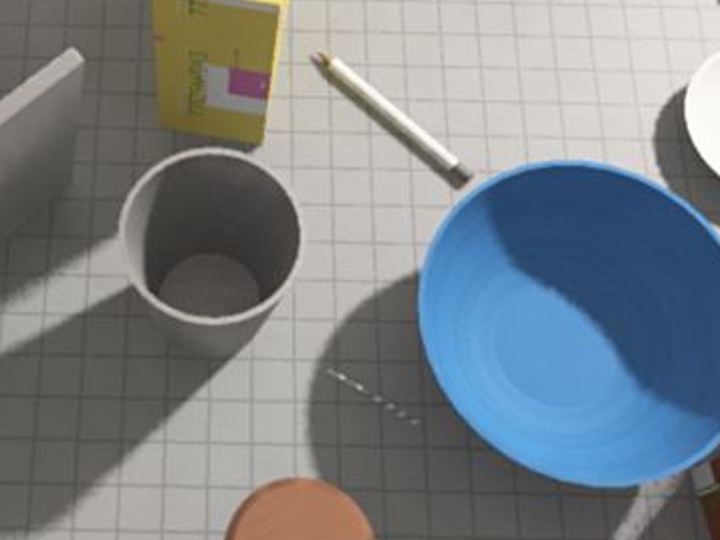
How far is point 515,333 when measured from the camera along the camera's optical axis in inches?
27.58

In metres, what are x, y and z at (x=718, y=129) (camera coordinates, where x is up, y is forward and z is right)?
(0.085, 0.761, 0.215)

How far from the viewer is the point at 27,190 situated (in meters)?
0.62

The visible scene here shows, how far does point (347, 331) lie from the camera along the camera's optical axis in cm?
69.2

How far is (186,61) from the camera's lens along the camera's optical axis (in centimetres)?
63.9

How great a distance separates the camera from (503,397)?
685mm

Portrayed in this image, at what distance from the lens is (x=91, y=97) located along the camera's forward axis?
72.0 cm

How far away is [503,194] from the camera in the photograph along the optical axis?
0.68 metres

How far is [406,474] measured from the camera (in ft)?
2.20

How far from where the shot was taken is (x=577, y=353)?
702 millimetres
